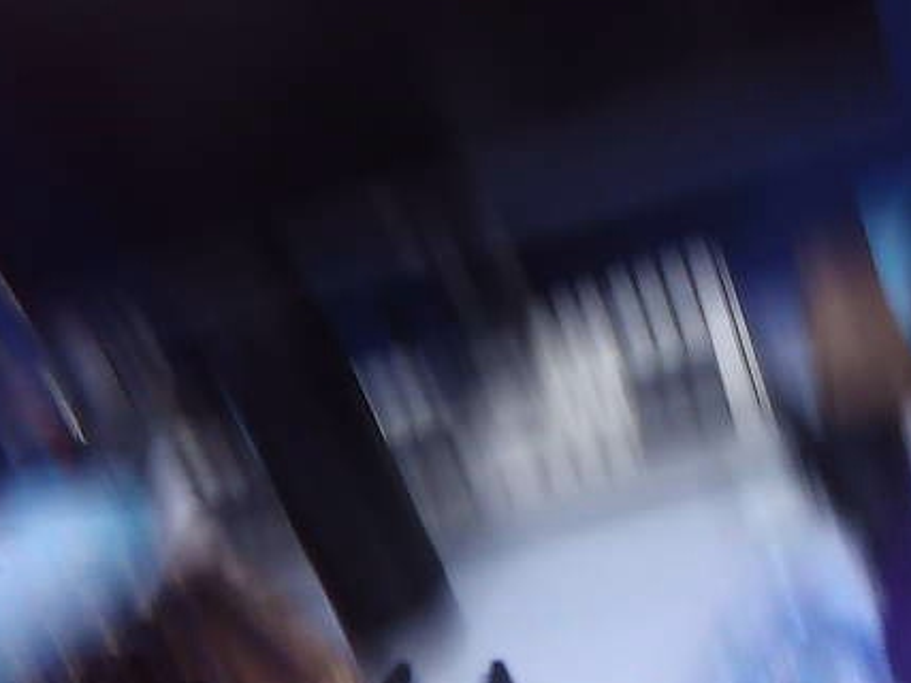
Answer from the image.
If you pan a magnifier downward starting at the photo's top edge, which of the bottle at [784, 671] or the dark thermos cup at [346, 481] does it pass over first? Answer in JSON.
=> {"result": "the dark thermos cup"}
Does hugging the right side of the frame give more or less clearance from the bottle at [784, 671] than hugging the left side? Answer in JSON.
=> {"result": "less"}
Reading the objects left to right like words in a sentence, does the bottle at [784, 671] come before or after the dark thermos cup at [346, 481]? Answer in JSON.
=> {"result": "after"}
